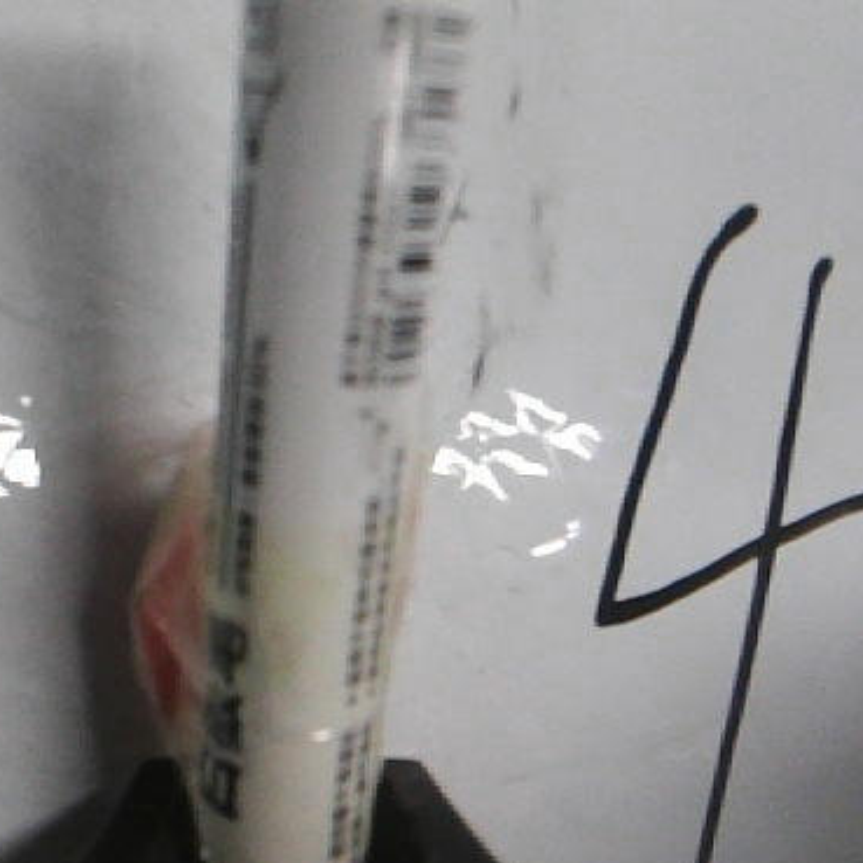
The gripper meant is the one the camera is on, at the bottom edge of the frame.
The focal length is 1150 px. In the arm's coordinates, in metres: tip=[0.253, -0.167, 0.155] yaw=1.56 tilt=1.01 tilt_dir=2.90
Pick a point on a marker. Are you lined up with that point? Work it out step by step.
Marker: pixel (347, 176)
Where the gripper would land if it went straight down: (280, 842)
Gap right in the picture ≈ -0.021 m (measured in the arm's xy plane; from this camera angle, the point appears right of the landing spot)
Gap up in the picture ≈ 0.023 m
Picture right, in the arm's axes = (cos(yaw), sin(yaw)) = (cos(1.56), sin(1.56)) = (0.011, 1.000)
Picture up, in the arm's axes = (-sin(yaw), cos(yaw)) = (-1.000, 0.011)
Move = gap right * picture right + gap up * picture up = -0.021 * (0.011, 1.000) + 0.023 * (-1.000, 0.011) = (-0.023, -0.021) m
New position = tip + move = (0.253, -0.167) + (-0.023, -0.021) = (0.230, -0.188) m
Distance to move = sqrt((-0.023)^2 + (-0.021)^2) = 0.031 m
Lined up (within 0.02 m)? 0.031 >= 0.02, so no
